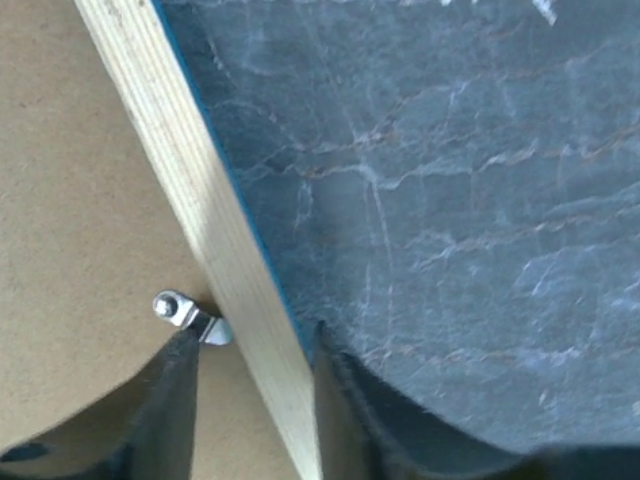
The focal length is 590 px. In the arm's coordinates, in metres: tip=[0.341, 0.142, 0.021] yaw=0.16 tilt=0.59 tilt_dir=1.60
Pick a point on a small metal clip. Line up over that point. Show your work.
Small metal clip: at (173, 306)
Where the gripper would land: (253, 331)
Error right in the image ≈ -0.020 m
Error up in the image ≈ 0.006 m
Image right, in the arm's axes = (cos(yaw), sin(yaw)) = (cos(0.16), sin(0.16)) = (0.987, 0.159)
Image up, in the arm's axes = (-sin(yaw), cos(yaw)) = (-0.159, 0.987)
Move = error right · image right + error up · image up = -0.020 · (0.987, 0.159) + 0.006 · (-0.159, 0.987) = (-0.021, 0.003) m
Target = tip + move = (0.341, 0.142) + (-0.021, 0.003) = (0.320, 0.145) m
Distance to move = √((-0.021)² + 0.003²) = 0.021 m
Lined up to begin with (within 0.02 m)? 0.021 ≥ 0.02, so no
